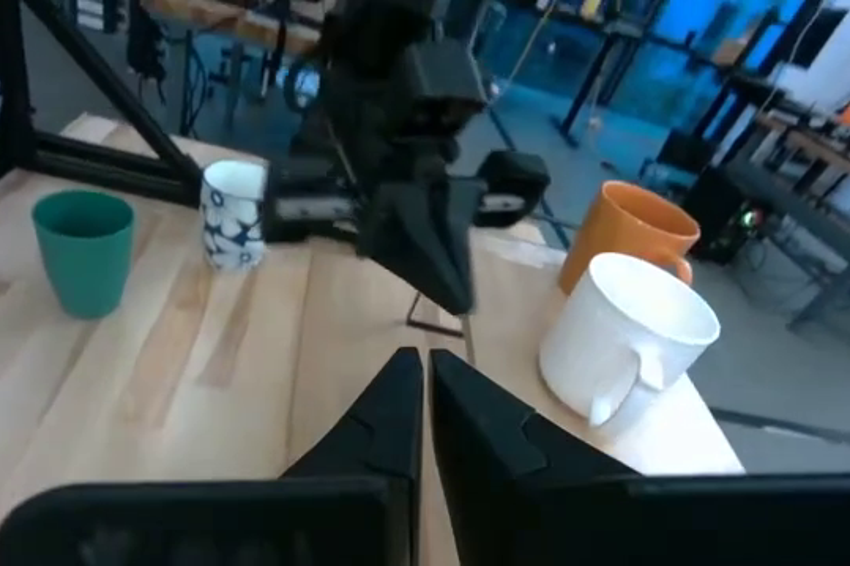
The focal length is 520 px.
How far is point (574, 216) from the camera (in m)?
3.249
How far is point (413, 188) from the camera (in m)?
0.300
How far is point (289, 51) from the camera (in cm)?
151.3
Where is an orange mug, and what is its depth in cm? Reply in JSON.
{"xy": [636, 226], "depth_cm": 40.4}
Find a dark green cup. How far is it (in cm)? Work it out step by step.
Pixel: (82, 219)
Edges: (82, 191), (82, 317)
Size in pixels = 317 − 191 = 126 px
True size ≈ 11.5 cm
Distance from the camera = focal length × true size ÷ size in pixels = 520 × 11.5 ÷ 126 = 47.5 cm
